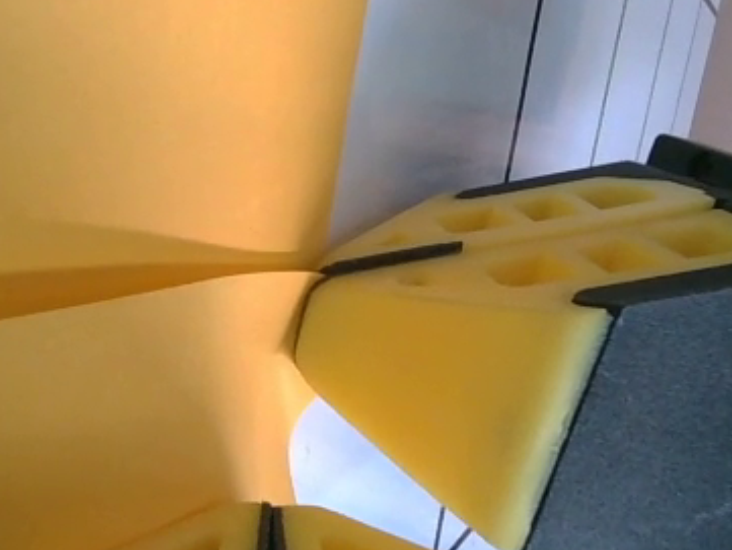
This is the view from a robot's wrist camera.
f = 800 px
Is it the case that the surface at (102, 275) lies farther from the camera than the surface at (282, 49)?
No.
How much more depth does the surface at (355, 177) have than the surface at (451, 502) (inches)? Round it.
Just about 1 in.
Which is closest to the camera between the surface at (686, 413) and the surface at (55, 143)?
It's the surface at (55, 143).
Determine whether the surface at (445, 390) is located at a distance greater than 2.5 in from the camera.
Yes.
